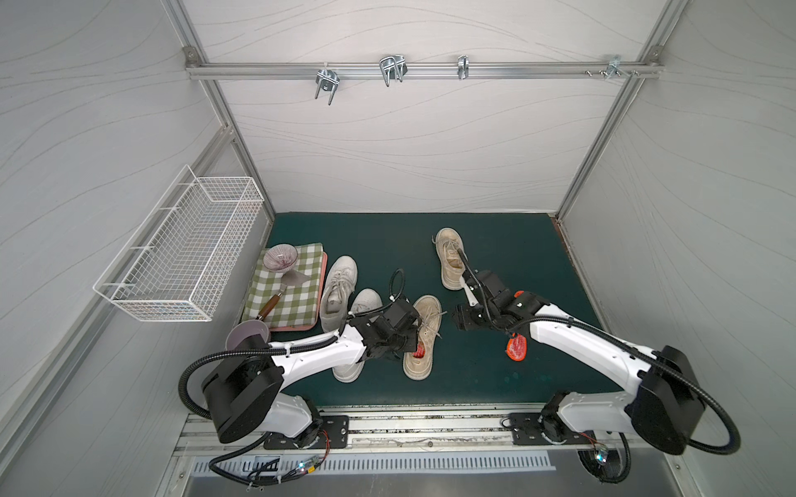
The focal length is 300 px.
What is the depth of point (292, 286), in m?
1.01
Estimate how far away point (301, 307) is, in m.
0.96
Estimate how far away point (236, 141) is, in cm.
97.3
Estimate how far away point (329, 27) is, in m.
0.76
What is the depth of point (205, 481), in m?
0.69
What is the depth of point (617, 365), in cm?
45.4
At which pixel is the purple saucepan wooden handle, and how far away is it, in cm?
(238, 335), 86.8 cm
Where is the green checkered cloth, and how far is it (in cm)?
(299, 305), 97.5 cm
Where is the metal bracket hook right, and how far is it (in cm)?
(614, 68), 77.5 cm
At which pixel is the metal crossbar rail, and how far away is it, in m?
(193, 71), 0.784 m
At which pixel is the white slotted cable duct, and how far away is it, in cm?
(304, 465), 69.8 cm
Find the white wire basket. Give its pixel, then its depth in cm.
(176, 265), 69.1 cm
